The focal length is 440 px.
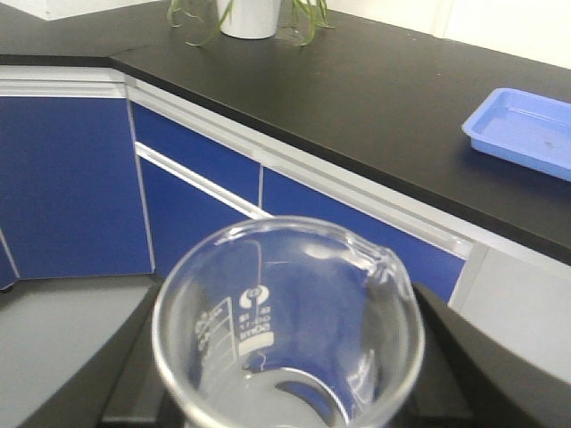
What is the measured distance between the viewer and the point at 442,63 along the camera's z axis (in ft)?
3.393

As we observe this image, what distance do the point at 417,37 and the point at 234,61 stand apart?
536mm

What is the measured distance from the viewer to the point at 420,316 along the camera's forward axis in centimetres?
10.4

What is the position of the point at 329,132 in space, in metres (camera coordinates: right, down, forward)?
(0.071, -0.110, 0.722)

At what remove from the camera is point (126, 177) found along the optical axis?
111.6 centimetres

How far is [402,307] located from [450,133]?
2.289 ft

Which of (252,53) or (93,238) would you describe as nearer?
(252,53)

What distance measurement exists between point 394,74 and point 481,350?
946 millimetres

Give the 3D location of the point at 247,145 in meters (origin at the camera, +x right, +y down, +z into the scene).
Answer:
(-0.073, -0.101, 0.830)

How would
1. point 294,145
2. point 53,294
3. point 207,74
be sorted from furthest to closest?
point 53,294, point 207,74, point 294,145

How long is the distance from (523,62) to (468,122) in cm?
49.9

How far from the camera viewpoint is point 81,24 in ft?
3.607

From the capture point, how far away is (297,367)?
125 mm

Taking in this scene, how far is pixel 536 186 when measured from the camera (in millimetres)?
629

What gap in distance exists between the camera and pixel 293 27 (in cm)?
120.5

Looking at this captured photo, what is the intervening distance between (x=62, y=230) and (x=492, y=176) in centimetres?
103.6

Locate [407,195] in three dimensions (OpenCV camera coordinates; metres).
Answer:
(0.173, -0.005, 0.634)

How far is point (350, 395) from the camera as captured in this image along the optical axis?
0.379 ft

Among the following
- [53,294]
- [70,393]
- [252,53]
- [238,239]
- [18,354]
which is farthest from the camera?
[53,294]

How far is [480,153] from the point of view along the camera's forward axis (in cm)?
69.2

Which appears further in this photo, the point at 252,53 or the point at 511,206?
the point at 252,53

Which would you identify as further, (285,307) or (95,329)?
(95,329)

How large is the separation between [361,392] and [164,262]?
4.012ft
